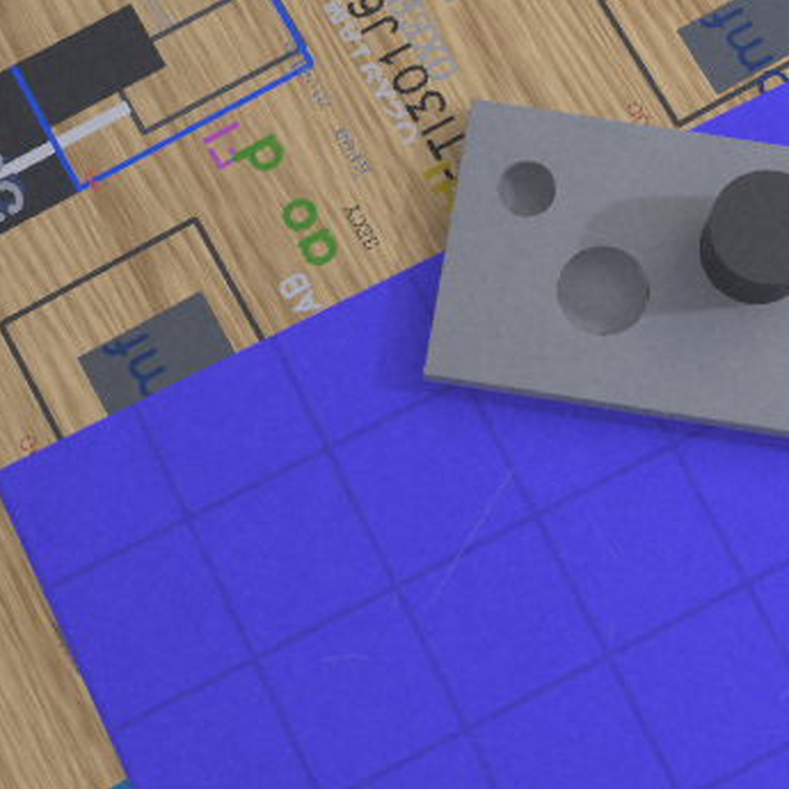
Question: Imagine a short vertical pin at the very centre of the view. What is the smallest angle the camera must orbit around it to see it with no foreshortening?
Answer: 79 deg

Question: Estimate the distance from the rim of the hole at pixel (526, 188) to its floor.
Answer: 1.0 cm

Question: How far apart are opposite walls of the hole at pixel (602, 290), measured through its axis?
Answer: 3.4 cm

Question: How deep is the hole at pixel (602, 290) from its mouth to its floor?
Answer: 0.8 cm

